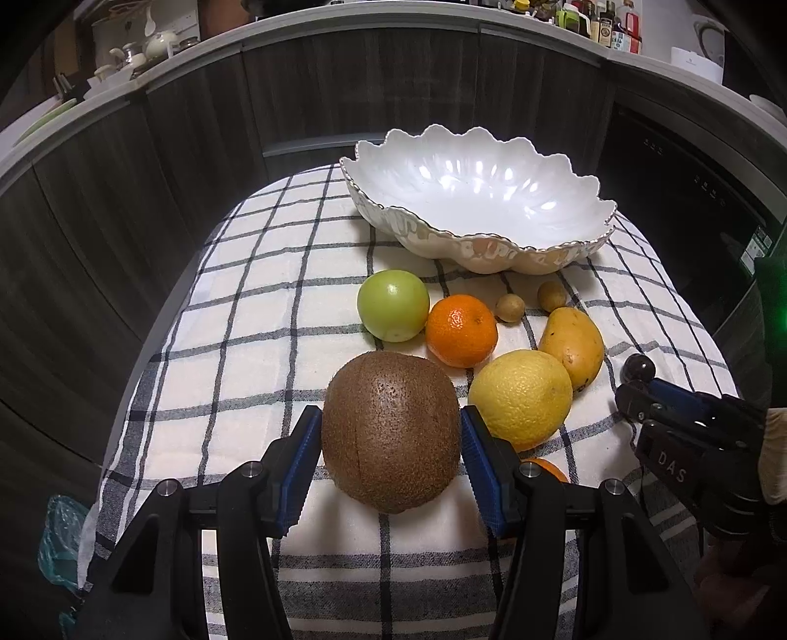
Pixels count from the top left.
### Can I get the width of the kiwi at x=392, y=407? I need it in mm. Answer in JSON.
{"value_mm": 50}

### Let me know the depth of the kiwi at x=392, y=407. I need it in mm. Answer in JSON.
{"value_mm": 98}

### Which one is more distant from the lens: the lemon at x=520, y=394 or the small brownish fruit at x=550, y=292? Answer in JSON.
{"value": "small brownish fruit"}

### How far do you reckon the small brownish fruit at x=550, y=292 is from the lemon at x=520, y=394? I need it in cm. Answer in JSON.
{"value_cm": 12.8}

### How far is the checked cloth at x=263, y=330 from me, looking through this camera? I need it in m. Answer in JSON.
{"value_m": 0.223}

